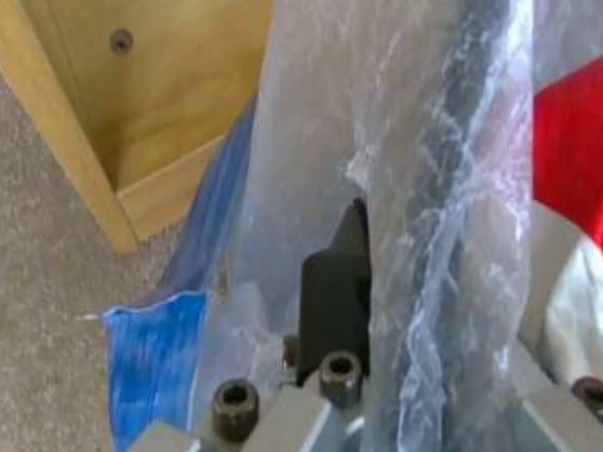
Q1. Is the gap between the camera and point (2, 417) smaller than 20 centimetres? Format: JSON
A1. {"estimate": false}

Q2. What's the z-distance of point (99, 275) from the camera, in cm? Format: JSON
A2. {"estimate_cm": 39}

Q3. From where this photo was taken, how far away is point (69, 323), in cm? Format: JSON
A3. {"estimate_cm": 38}

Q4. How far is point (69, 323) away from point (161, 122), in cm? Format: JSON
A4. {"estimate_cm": 13}

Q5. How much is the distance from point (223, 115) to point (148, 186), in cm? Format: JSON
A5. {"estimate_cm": 6}

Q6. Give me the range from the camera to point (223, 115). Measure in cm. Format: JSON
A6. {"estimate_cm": 34}

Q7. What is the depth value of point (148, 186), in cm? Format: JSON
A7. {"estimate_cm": 33}

